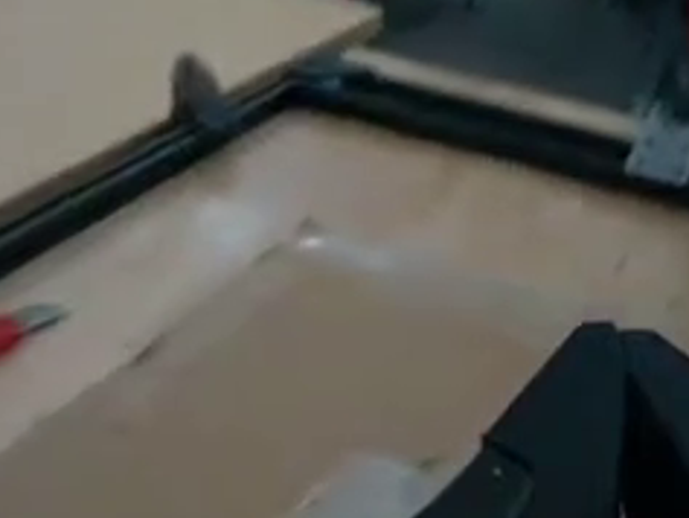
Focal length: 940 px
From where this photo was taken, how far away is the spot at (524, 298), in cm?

approx. 56.4cm

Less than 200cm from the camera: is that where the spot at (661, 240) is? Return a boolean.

true

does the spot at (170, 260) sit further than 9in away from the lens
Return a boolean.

true

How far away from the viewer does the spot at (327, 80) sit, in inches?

approx. 33.1in

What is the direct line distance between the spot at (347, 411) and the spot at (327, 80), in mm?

approx. 443mm

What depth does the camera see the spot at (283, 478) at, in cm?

approx. 42.0cm

